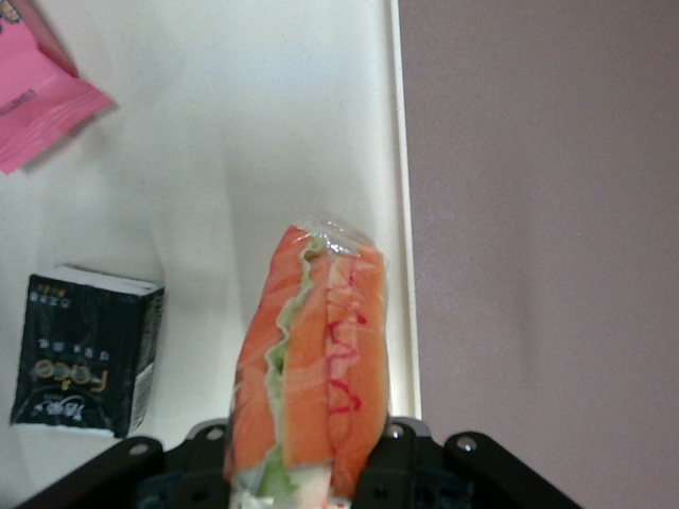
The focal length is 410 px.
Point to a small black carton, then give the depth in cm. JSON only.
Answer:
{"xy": [86, 355], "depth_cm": 18.1}

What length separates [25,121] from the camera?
0.170 meters

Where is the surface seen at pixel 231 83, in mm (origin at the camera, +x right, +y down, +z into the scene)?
(-54, -82, 194)

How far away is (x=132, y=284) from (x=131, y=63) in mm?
105

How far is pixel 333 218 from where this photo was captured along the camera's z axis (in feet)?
0.664

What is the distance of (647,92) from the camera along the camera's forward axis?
0.650 ft

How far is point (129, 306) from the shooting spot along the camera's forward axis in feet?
0.591

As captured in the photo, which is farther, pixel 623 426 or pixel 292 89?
pixel 623 426

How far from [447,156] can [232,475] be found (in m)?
0.165

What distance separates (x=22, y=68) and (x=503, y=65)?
8.14 inches

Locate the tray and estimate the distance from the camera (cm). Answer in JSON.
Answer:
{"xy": [266, 127], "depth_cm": 19.7}

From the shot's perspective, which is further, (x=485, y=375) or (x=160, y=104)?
(x=485, y=375)

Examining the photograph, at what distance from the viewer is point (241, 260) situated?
0.670ft

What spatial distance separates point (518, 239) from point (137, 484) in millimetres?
187

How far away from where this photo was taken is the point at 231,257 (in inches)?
8.03

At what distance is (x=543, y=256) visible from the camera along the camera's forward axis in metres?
0.208

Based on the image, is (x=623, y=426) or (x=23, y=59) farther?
(x=623, y=426)

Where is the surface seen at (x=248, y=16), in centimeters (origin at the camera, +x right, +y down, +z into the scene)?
(-4.5, -11.2, 19.0)

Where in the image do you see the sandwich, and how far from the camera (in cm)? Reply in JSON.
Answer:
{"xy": [314, 366], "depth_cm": 11.2}

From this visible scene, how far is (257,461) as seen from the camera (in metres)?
0.095
